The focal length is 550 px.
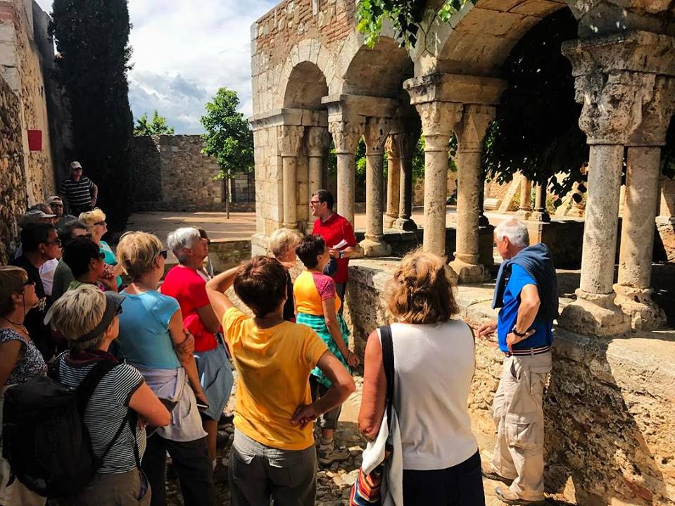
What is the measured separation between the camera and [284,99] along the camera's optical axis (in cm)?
803

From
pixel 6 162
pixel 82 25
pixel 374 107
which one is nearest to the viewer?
pixel 6 162

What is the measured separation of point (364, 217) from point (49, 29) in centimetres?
1100

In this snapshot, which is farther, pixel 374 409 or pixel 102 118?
pixel 102 118

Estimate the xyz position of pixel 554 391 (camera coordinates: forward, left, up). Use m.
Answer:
(3.67, -1.45, -0.92)

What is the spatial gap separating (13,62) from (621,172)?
7844mm

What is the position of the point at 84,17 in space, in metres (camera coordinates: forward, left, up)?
(14.95, 6.89, 6.39)

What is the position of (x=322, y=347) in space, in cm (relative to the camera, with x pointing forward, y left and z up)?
(227, 6, -39)

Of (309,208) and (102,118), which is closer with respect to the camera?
(309,208)

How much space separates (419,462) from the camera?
206cm

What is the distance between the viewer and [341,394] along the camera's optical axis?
2254mm

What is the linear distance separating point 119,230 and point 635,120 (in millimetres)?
15760

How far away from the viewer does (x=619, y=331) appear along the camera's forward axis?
3522 mm

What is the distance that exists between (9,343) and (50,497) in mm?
658

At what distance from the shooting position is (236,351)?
2.34 metres

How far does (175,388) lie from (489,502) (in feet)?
7.06

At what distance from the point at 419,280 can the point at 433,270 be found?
0.07 meters

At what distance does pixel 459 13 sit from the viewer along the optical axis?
4.59 m

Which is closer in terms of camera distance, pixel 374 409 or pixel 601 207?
pixel 374 409

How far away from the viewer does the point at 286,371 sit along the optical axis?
226 centimetres

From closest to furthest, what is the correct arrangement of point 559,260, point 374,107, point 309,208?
point 374,107, point 309,208, point 559,260

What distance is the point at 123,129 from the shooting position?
16.3 meters

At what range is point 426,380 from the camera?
202 centimetres
